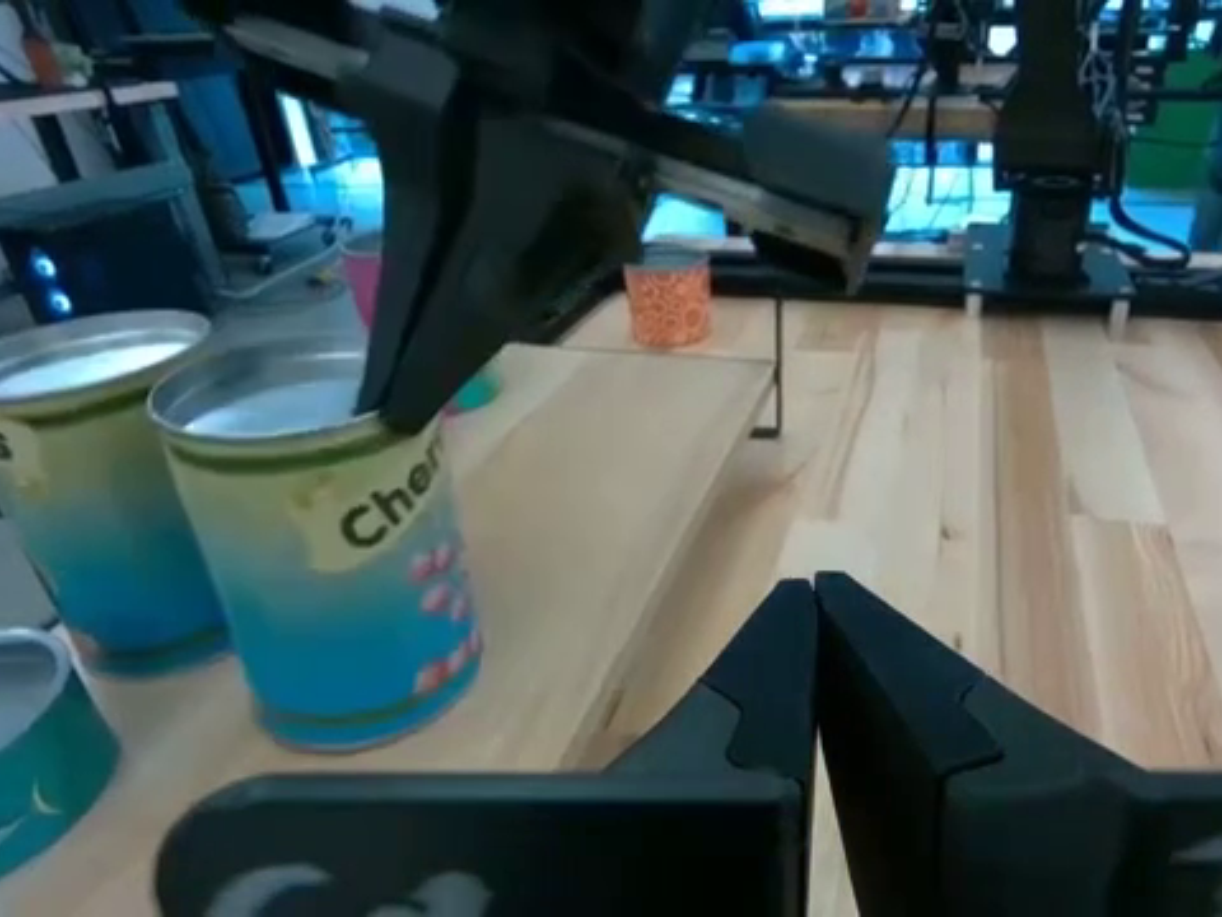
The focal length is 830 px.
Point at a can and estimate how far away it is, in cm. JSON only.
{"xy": [42, 393], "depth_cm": 21.1}
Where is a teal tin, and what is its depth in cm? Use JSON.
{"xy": [14, 742], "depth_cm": 19.8}
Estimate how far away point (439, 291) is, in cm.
19.7
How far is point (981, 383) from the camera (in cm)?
53.3
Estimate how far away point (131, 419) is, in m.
0.224
